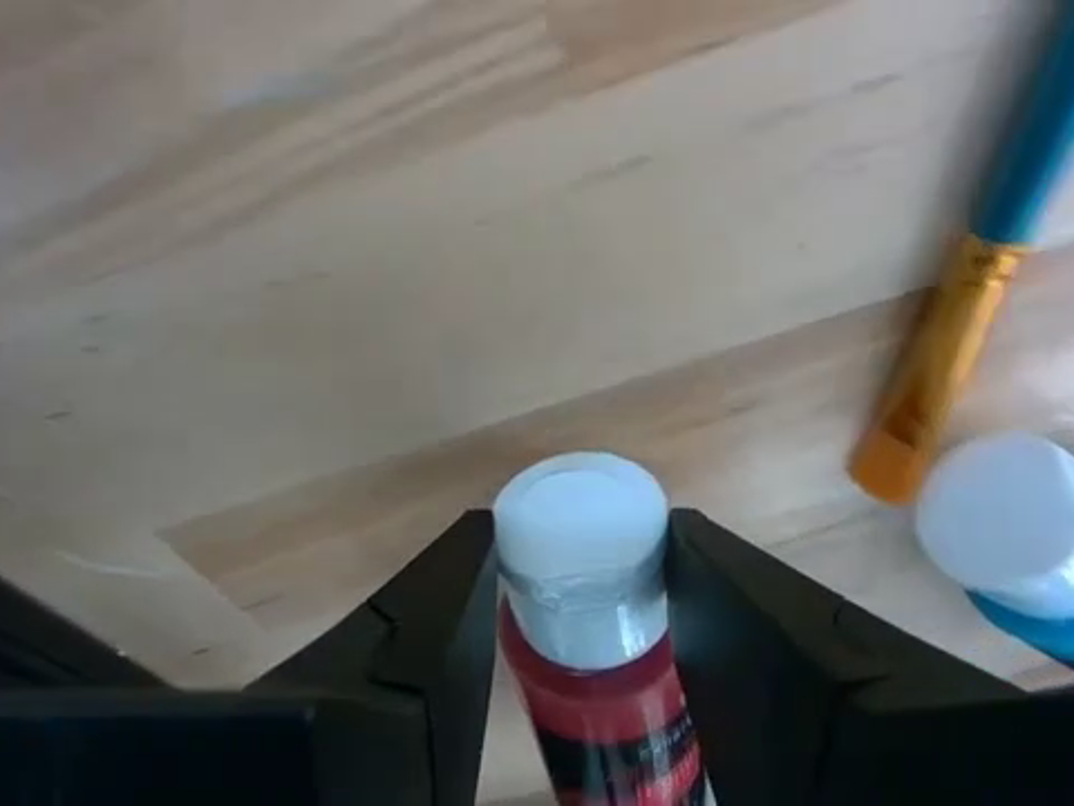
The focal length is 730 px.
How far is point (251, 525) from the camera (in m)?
0.122
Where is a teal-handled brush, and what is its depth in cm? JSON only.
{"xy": [896, 451], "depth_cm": 12.2}
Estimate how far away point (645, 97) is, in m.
0.079
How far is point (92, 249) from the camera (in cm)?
8.3
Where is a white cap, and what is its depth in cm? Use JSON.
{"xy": [1025, 525], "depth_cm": 11.5}
